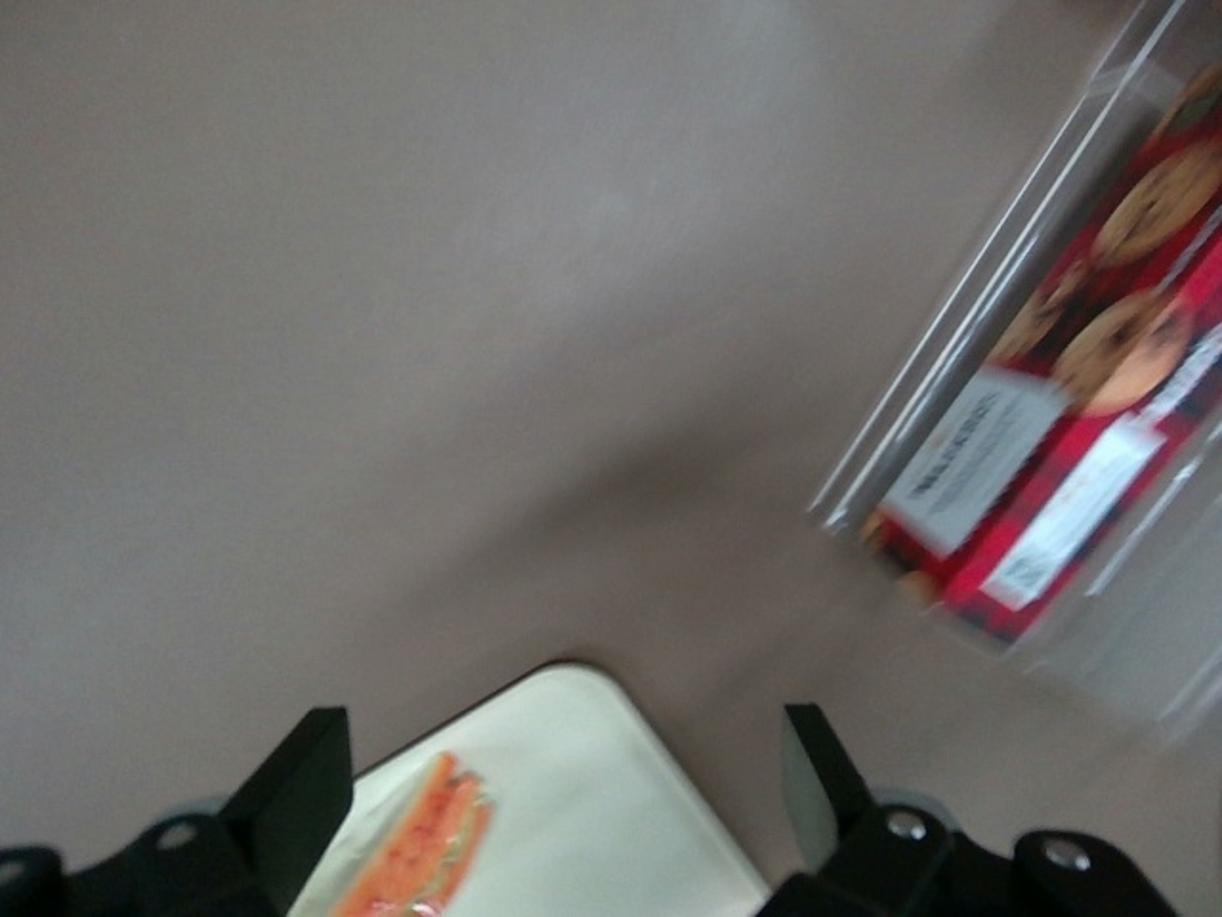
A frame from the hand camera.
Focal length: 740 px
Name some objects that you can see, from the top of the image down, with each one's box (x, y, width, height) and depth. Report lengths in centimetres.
clear plastic container: [811, 0, 411, 739]; 39.0 cm
white tray: [290, 665, 478, 252]; 42.1 cm
orange wrapped snack: [332, 753, 159, 164]; 40.9 cm

